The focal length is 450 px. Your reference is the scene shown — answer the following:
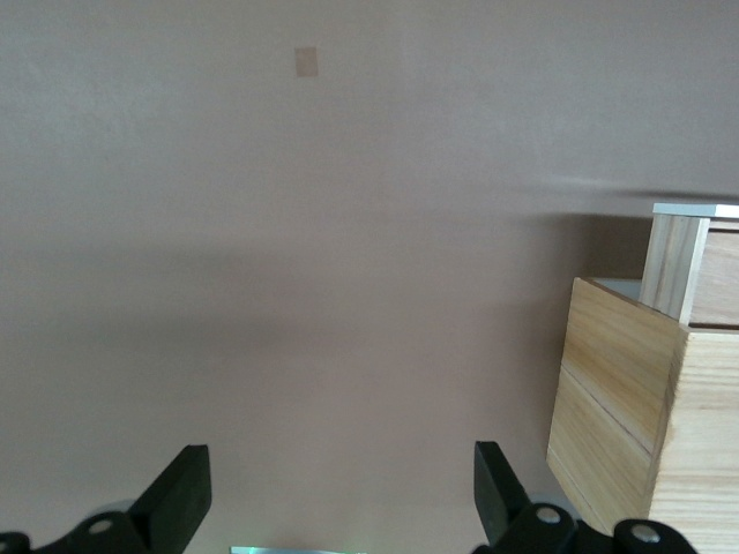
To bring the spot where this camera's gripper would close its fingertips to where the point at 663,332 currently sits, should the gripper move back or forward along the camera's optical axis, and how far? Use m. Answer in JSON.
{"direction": "forward", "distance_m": 0.211}

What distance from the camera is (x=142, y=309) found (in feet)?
1.815

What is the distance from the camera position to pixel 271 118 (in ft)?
1.650

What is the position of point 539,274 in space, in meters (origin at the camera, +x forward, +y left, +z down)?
(0.544, -0.203, -0.010)

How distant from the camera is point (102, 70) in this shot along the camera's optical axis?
492 millimetres

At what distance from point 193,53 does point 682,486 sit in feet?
2.081

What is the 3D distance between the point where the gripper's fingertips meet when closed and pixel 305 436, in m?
0.459

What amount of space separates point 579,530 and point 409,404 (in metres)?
0.492

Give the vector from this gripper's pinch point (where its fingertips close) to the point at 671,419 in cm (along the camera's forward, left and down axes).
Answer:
(19.6, -25.3, 5.0)

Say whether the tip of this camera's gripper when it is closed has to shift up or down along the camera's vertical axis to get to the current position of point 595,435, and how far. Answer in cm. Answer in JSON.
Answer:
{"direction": "down", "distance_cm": 10.2}

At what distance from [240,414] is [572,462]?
0.414 metres

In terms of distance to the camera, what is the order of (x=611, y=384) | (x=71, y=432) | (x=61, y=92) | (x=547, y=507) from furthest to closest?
1. (x=71, y=432)
2. (x=61, y=92)
3. (x=611, y=384)
4. (x=547, y=507)

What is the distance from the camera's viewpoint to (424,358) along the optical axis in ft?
1.865

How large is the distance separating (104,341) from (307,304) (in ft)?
0.867

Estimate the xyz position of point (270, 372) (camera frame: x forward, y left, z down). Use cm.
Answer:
(57.2, 13.1, 11.6)

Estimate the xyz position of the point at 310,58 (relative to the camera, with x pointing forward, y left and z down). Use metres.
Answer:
(0.489, 0.069, -0.246)

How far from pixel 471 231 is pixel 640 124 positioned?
0.735 ft

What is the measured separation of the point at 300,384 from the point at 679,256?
43.5 centimetres

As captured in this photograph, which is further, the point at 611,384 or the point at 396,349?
the point at 396,349

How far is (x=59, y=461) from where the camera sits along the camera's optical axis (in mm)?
601

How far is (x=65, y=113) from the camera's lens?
0.502 m

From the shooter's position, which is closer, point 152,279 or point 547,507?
point 547,507

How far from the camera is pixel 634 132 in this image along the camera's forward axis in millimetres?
507

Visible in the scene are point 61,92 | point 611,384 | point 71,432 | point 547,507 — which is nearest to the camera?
point 547,507

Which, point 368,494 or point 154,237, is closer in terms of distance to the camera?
point 154,237

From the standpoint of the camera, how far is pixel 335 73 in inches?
19.39

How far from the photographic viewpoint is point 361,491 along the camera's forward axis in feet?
2.010
